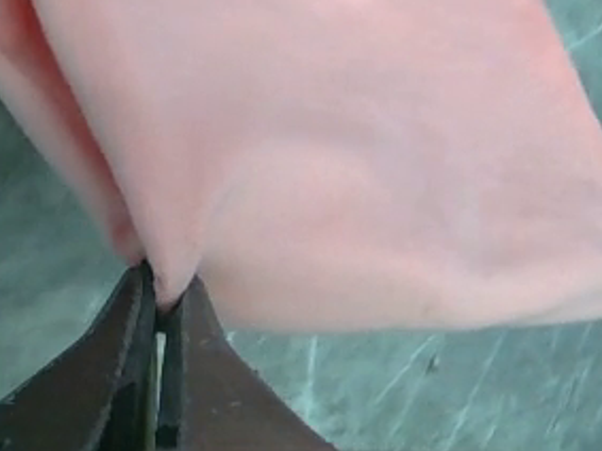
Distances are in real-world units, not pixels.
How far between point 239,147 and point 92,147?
0.171ft

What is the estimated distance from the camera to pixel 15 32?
0.209m

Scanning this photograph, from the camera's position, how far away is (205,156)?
0.238m

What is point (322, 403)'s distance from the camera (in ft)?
1.221

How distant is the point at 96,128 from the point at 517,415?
0.365m

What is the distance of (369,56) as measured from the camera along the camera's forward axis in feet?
0.979

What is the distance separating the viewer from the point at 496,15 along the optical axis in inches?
13.42

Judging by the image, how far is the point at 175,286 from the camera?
0.442ft

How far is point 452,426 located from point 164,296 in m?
0.351

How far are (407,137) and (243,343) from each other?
10.3 centimetres

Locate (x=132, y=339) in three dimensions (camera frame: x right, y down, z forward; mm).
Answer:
(-22, 15, 107)

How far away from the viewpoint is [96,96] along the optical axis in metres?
0.211

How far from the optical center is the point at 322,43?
28.5 centimetres

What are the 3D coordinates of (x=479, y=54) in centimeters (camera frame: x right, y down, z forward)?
(6.8, -6.6, 32.9)

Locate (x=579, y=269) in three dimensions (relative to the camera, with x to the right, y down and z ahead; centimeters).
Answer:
(8.9, 1.4, 28.3)

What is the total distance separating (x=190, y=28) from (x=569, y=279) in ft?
0.475

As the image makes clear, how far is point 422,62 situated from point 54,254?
0.151 metres

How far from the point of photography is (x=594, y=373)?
558mm
